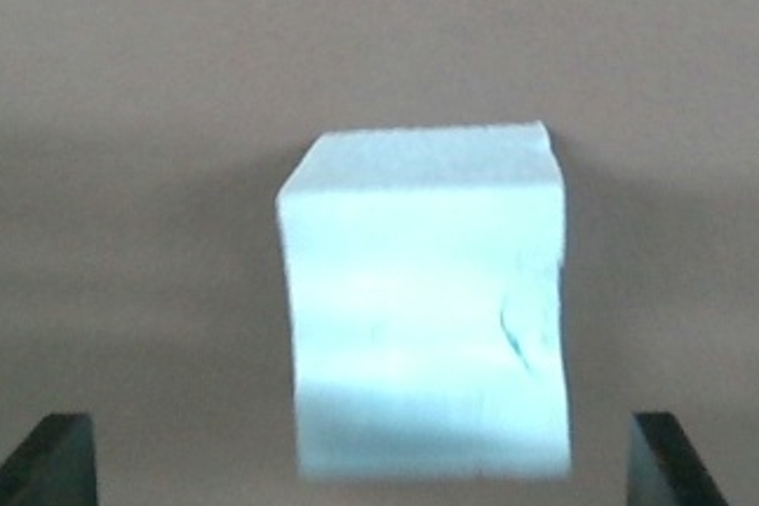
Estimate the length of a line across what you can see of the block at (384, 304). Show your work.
Physical span: about 5.3 cm
Edge pixels: (290, 307), (558, 300)
Span in the image = sqrt((558 - 290)^2 + (307 - 300)^2) = 268 px
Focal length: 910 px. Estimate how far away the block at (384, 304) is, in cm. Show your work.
Distance from the camera = focal length * physical span / span in the image = 910 * 5.3 / 268 = 18.0 cm
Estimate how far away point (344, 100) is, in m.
0.234
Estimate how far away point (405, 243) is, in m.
0.180
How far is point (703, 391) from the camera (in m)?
0.245
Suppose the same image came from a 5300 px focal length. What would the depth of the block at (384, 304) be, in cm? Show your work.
Distance from the camera = focal length * physical span / span in the image = 5300 * 5.3 / 268 = 104.8 cm
